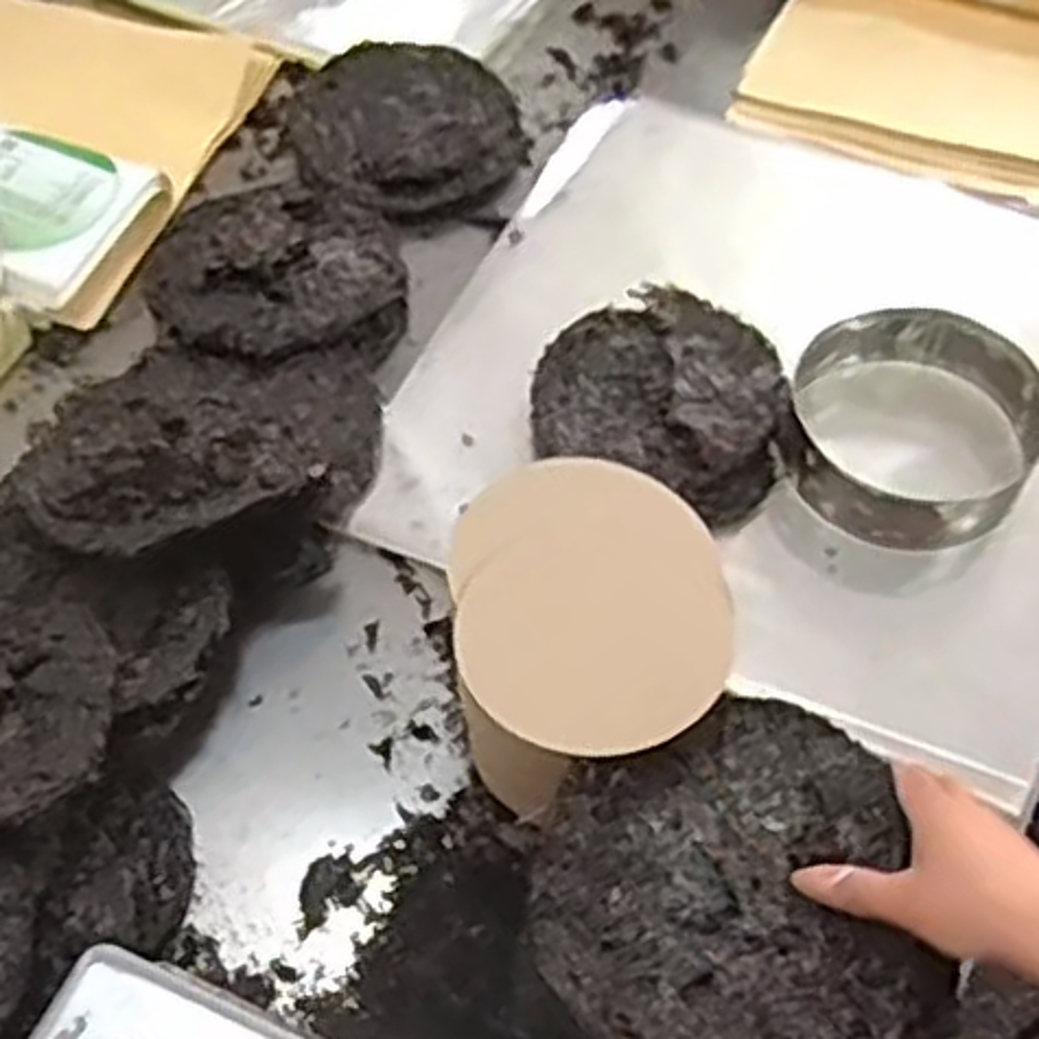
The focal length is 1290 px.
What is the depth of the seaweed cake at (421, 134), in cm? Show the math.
Edges: (283, 134), (527, 134)
Physical size ≈ 21.0 cm
Size in pixels = 527 − 283 = 244 px
Depth = focal length × physical size ÷ size in pixels = 1290 × 21.0 ÷ 244 = 111.0 cm
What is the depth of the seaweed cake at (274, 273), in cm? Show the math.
Edges: (142, 280), (408, 280)
Physical size ≈ 20.6 cm
Size in pixels = 408 − 142 = 266 px
Depth = focal length × physical size ÷ size in pixels = 1290 × 20.6 ÷ 266 = 99.9 cm
